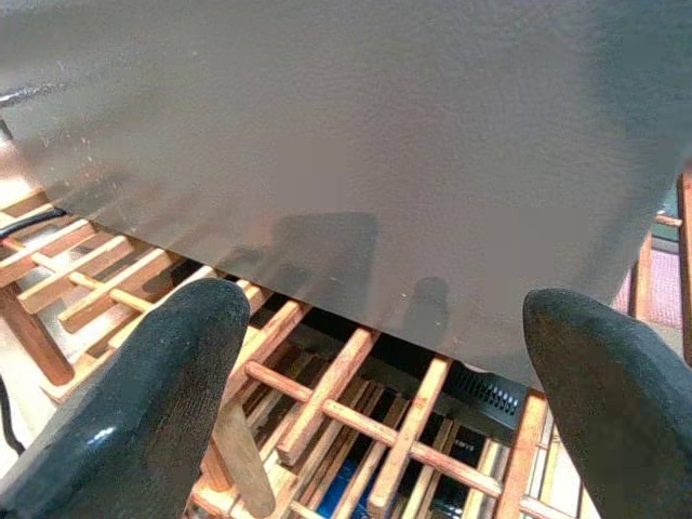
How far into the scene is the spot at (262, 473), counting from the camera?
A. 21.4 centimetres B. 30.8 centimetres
B
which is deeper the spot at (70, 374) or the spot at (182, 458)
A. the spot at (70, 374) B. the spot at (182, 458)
A
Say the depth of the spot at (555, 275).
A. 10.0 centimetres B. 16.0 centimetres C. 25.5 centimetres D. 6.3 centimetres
B
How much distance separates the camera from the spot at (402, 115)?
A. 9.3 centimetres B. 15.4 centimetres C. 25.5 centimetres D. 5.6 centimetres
B
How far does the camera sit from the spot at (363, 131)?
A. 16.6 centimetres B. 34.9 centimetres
A
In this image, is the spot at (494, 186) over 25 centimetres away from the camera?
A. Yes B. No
B
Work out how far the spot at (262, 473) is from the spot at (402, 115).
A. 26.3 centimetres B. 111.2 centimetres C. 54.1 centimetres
A
